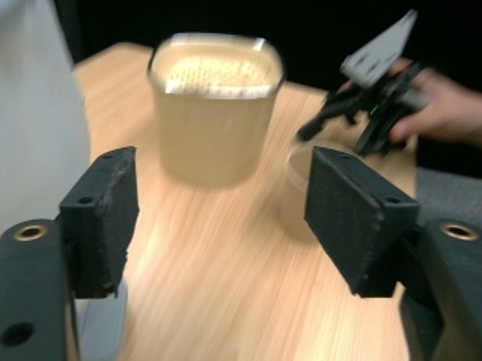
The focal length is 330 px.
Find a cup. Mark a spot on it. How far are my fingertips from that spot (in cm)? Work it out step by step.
Where the fingertips would meet: pixel (229, 186), depth ≈ 11.2 cm
Cup: pixel (214, 71), depth ≈ 39.4 cm
Forward = object depth - fingertip depth = 39.4 - 11.2 = 28.2 cm
Right of the fingertips ≈ 0.7 cm
Down from the fingertips ≈ -13.4 cm
Total distance = √(forward² + right² + down²) = √(28.2² + 0.7² + (-13.4)²) = 31.2 cm
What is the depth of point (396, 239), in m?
0.07
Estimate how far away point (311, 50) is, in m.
1.00
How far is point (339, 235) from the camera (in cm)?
9.1
